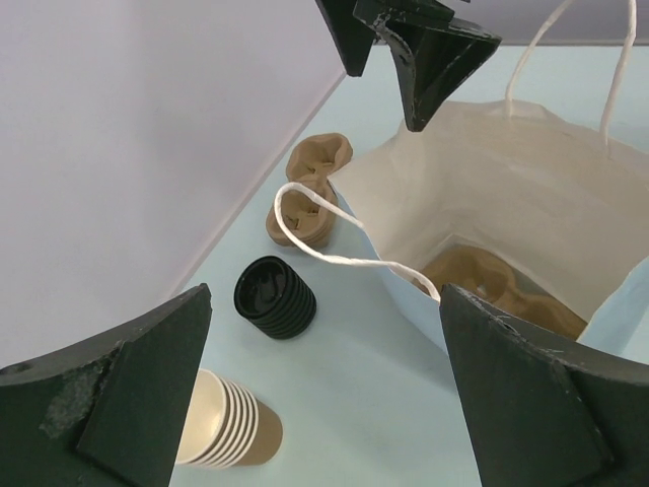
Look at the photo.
### Horizontal alignment with the white paper bag at (510, 180) requires moving which way, left or right?
a. right b. left
a

### Determine if the end effector, advanced 15 inches along its pointing direction, would still be short of the white paper bag at (510, 180).
a. No b. Yes
a

